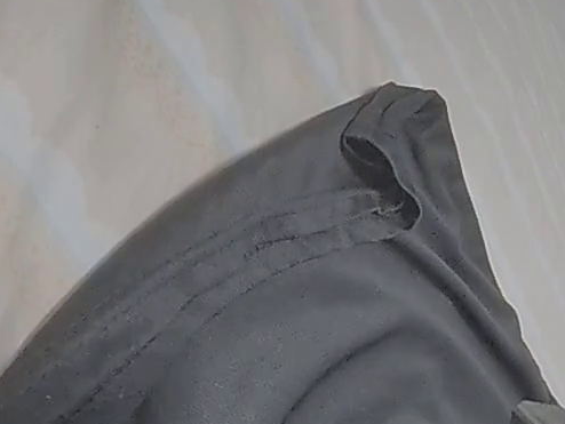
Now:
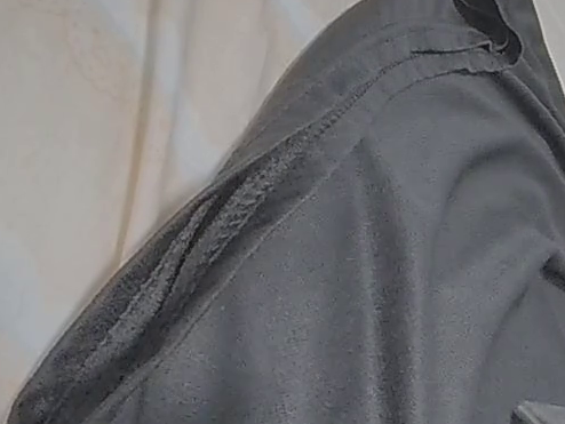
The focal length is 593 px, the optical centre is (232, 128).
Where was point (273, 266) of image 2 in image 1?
out of view
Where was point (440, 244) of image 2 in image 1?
out of view
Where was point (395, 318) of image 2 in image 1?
out of view
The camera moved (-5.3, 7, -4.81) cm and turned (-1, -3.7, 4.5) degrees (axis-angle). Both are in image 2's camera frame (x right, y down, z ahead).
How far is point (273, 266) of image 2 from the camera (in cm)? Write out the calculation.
Same point in image 1: out of view, so can't triangulate
Estimated depth ≈ 16.4 cm
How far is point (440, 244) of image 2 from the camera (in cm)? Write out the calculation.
Same point in image 1: out of view, so can't triangulate
Estimated depth ≈ 22.5 cm
